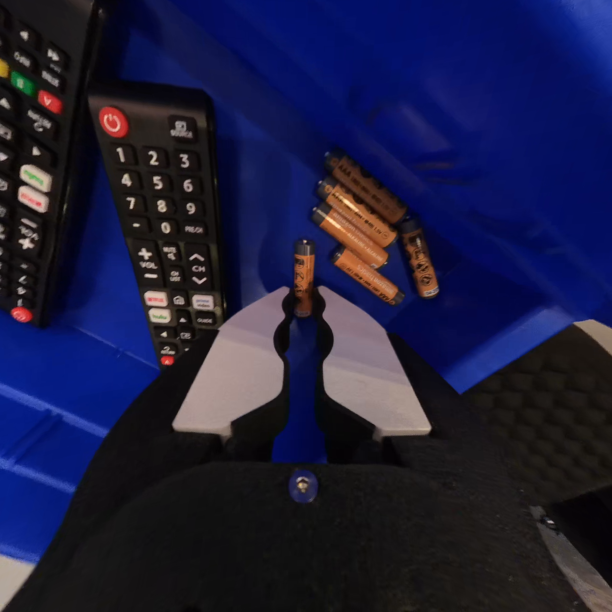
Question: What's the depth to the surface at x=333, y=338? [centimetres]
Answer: 9.3 centimeters

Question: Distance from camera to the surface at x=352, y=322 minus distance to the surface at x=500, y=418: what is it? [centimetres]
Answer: -6.1 centimeters

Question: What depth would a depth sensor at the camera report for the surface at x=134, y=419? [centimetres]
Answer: 6.4 centimeters

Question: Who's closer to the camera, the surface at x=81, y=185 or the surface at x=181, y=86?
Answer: The surface at x=181, y=86

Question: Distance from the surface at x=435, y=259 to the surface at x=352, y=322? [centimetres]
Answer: 6.4 centimeters

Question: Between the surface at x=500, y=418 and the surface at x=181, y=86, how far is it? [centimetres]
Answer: 23.7 centimeters

